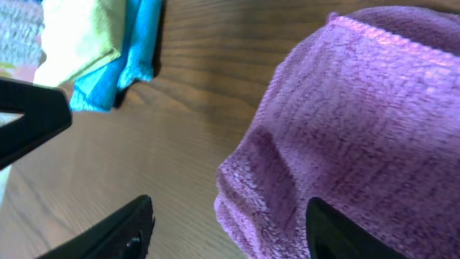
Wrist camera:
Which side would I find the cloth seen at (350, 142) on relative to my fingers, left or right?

right

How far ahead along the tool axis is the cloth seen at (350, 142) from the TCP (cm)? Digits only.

0.6

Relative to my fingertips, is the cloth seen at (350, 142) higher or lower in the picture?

higher

